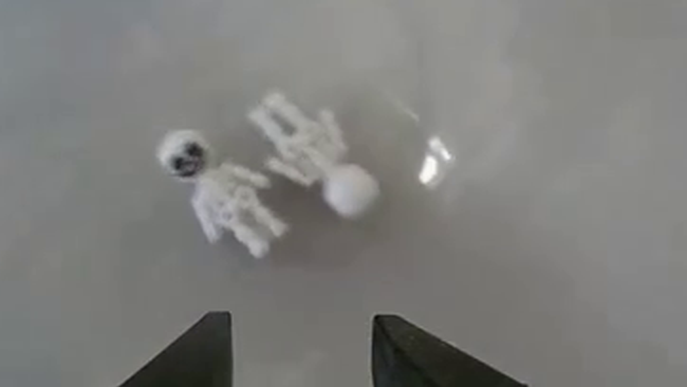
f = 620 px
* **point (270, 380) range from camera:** 153 millimetres.
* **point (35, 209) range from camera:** 145 millimetres.
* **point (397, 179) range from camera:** 155 millimetres.
